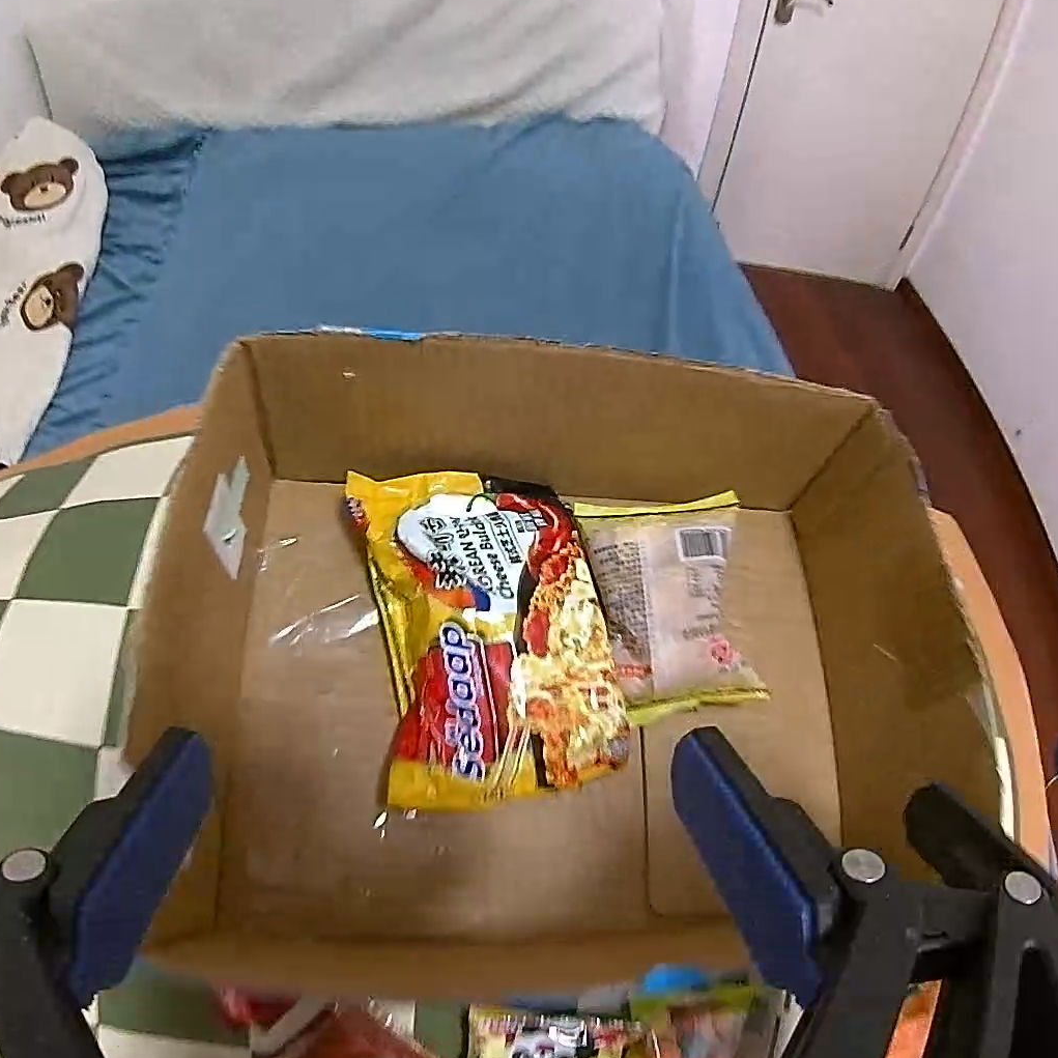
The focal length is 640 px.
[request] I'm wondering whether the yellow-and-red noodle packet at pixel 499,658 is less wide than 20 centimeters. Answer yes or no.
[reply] yes
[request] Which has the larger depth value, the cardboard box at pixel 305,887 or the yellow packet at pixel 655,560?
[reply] yellow packet
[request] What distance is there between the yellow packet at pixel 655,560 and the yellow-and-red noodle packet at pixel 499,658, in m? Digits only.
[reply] 0.094
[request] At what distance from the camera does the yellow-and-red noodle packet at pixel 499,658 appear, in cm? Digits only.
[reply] 26.5
